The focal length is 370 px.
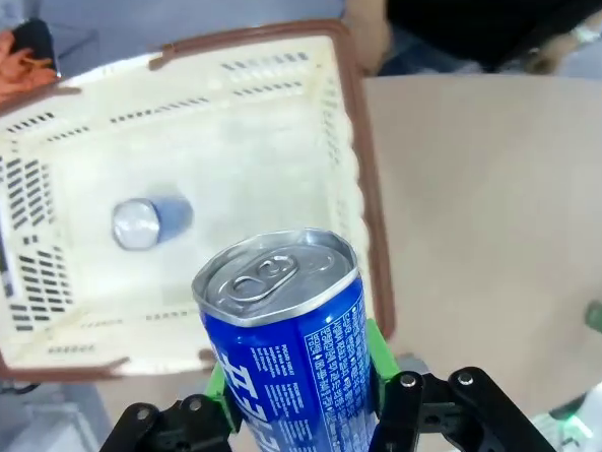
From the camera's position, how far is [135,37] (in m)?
1.09

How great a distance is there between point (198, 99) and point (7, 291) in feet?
0.98

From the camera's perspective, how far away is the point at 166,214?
44.8cm

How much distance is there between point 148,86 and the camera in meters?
0.31

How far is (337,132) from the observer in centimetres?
33.3

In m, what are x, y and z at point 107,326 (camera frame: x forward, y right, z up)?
(0.397, -0.237, -0.122)

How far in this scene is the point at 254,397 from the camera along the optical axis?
101mm

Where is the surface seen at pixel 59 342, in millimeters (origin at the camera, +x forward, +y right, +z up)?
(344, -277, -133)

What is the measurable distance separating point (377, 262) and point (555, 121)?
1.506 feet

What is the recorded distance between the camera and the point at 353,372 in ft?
0.34

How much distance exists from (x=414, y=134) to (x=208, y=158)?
0.27m

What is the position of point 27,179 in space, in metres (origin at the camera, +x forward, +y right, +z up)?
(0.362, -0.333, 0.060)

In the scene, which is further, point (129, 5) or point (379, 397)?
point (129, 5)

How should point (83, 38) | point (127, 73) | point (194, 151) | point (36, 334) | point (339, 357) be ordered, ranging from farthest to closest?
point (83, 38) → point (194, 151) → point (36, 334) → point (127, 73) → point (339, 357)

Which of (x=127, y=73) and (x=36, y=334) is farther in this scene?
(x=36, y=334)

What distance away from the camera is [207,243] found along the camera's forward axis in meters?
0.46

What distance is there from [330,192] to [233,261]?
13.03 inches

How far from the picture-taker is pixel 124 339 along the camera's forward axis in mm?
342

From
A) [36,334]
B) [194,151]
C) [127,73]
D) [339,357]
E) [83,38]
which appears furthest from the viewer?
[83,38]

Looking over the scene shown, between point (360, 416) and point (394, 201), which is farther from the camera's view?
point (394, 201)

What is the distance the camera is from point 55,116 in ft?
1.00

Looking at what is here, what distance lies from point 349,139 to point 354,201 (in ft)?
0.15

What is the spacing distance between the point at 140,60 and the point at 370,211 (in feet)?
0.70
